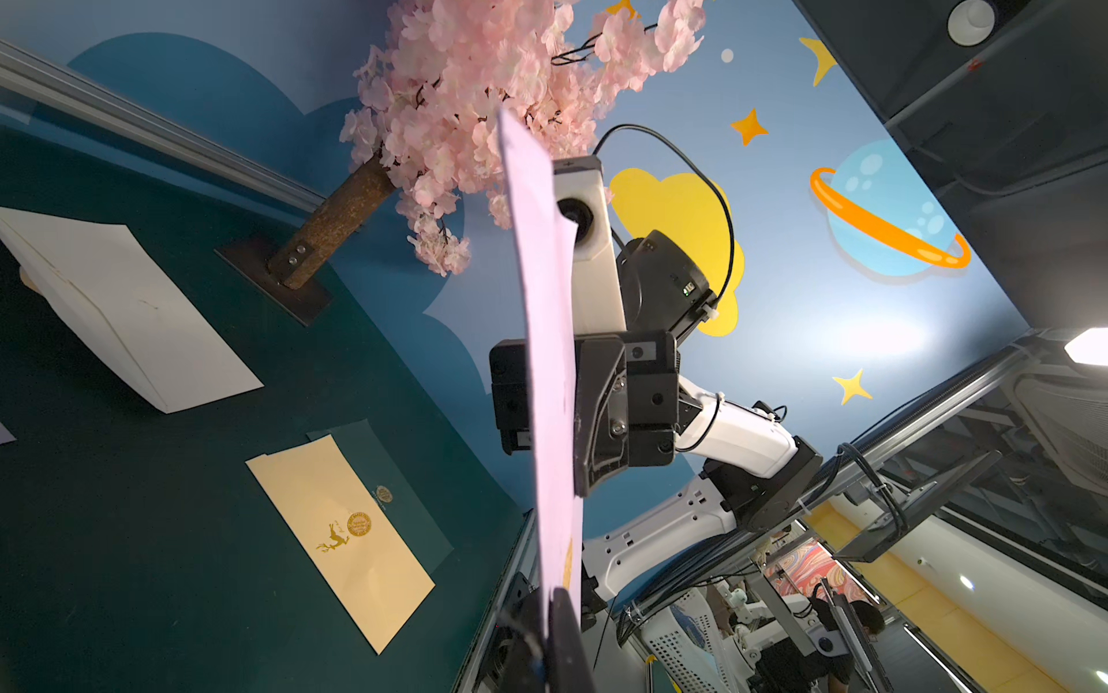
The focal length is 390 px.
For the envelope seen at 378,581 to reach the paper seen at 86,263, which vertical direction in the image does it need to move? up
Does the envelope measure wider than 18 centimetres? No.
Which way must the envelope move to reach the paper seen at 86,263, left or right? left
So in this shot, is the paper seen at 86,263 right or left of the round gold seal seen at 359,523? left
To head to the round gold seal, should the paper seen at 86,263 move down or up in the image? down
